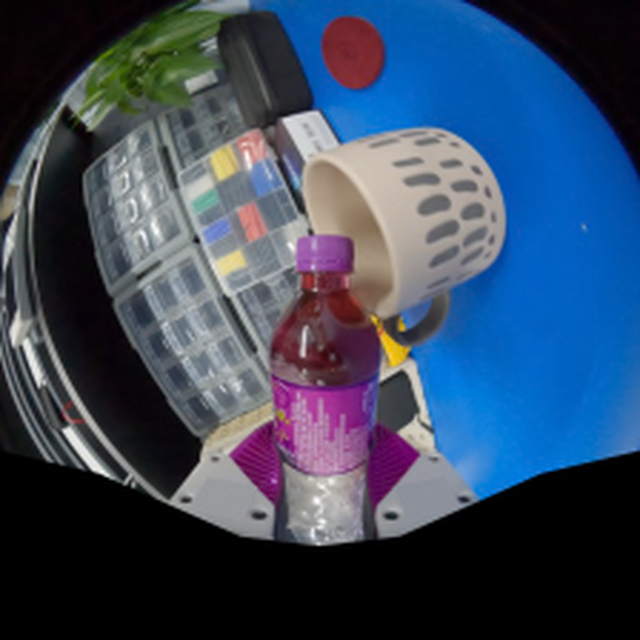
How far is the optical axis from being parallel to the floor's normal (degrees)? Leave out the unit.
82
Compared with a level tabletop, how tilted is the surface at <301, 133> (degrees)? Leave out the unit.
90
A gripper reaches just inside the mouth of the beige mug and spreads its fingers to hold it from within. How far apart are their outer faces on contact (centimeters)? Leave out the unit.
8
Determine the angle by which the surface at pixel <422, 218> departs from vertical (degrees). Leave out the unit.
5
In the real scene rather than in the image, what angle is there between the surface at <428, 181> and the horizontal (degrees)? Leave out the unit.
86
